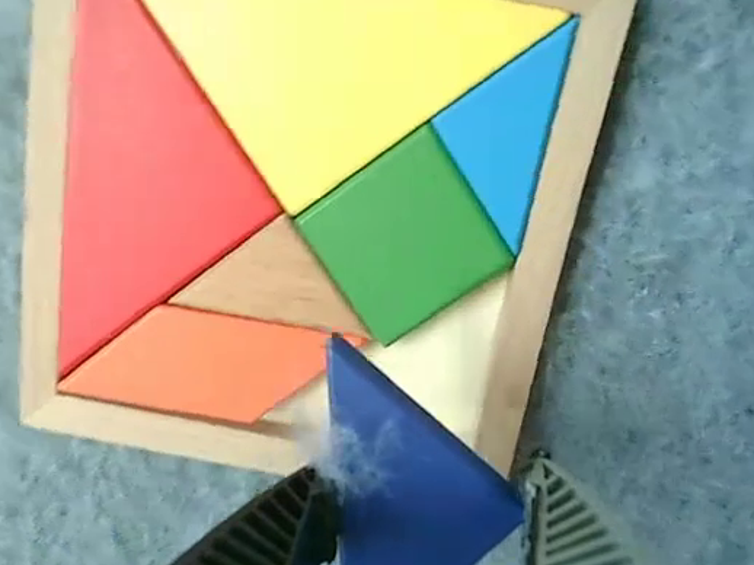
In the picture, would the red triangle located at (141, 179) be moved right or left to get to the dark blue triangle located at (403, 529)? Right
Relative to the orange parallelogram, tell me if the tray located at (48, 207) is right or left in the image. Left
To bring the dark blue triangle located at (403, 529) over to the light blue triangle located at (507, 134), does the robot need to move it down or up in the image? Up
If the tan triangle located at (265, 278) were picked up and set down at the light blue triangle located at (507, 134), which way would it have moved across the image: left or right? Right
